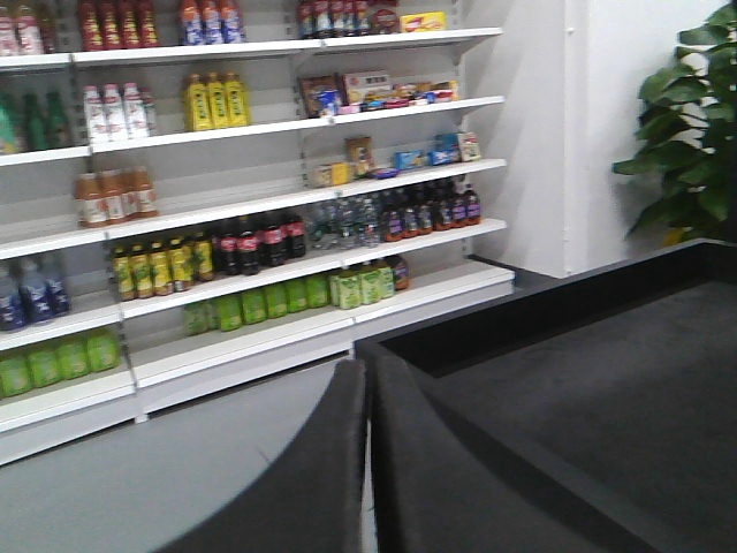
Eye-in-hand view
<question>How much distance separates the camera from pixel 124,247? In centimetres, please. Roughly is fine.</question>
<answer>Approx. 221 centimetres</answer>
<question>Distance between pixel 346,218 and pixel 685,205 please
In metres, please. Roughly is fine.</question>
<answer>Approx. 1.49 metres</answer>
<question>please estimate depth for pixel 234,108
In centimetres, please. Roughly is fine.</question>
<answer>Approx. 219 centimetres</answer>
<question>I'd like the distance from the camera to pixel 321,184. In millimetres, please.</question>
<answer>Approx. 2507 millimetres</answer>
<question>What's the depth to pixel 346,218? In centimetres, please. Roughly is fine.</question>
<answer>Approx. 262 centimetres</answer>
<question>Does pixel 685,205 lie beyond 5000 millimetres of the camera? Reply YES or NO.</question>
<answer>NO</answer>
